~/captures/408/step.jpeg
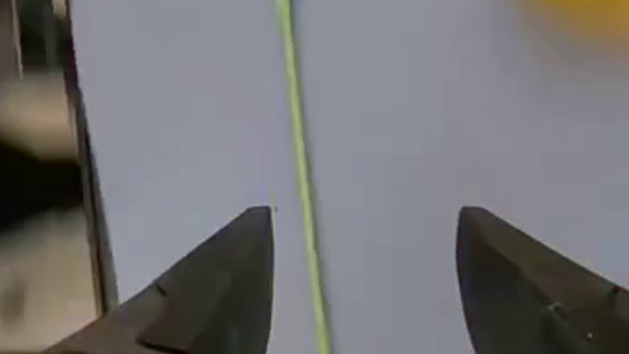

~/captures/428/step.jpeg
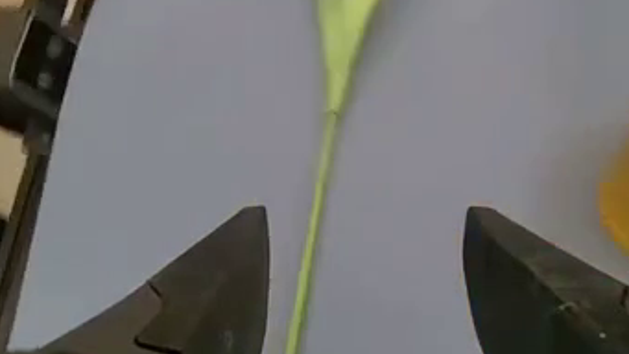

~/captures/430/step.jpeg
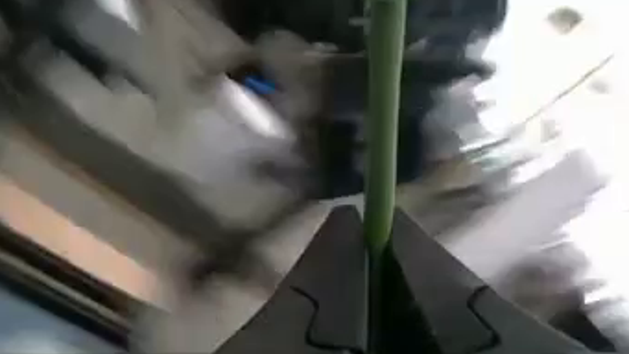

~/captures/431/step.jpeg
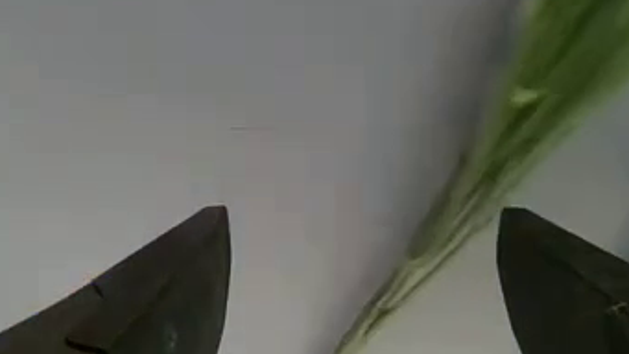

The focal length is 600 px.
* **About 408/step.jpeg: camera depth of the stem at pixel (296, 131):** 30 cm
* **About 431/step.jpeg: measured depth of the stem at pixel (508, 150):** 16 cm
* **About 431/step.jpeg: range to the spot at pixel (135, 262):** 8 cm
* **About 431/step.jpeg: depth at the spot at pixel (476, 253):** 19 cm
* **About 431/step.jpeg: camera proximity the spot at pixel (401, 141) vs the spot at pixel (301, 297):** the spot at pixel (401, 141)
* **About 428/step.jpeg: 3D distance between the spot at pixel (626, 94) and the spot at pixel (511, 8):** 7 cm
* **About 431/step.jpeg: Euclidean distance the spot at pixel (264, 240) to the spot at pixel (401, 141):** 5 cm
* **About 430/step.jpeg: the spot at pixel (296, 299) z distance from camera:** 7 cm
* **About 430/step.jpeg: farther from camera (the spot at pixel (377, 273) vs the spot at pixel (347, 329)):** the spot at pixel (377, 273)
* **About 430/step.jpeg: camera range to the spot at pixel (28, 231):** 75 cm
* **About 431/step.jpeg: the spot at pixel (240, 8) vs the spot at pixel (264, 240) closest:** the spot at pixel (240, 8)
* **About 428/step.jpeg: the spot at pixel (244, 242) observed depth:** 9 cm
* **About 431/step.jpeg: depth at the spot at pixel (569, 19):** 13 cm
